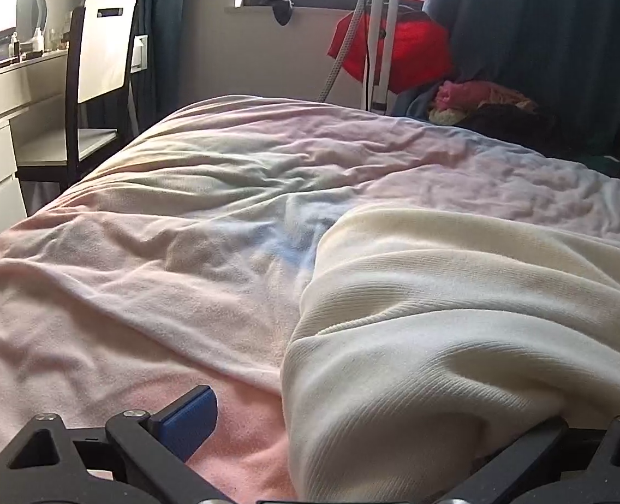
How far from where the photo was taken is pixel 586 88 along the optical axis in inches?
50.83

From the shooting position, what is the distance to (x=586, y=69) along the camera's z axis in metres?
1.256

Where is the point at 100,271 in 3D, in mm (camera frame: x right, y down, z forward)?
(-153, 11, 269)

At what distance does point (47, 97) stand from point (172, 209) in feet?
3.478

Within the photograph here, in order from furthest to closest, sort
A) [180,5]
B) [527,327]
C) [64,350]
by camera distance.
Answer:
[180,5] → [64,350] → [527,327]

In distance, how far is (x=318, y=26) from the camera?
1.499 m

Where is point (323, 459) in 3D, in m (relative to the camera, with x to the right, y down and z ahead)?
(0.003, 0.057, 0.101)

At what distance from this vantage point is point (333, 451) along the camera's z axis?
3.95 inches

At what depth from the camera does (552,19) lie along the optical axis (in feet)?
3.955

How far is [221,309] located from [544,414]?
0.197 meters

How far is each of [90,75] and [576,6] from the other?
1.790m

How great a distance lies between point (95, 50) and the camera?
1045 mm

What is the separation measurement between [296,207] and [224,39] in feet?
5.150

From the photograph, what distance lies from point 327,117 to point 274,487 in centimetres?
54.4

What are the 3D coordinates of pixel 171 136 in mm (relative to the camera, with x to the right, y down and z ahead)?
(-193, -163, 528)

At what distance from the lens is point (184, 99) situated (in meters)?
1.760

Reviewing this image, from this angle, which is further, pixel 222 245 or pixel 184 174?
pixel 184 174

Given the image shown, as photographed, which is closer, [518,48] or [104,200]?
[104,200]

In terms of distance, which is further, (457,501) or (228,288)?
(228,288)

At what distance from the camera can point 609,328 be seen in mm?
105

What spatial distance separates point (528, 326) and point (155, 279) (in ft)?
0.746

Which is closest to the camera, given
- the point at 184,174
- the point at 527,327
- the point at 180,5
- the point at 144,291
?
the point at 527,327

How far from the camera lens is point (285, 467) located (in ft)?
0.544
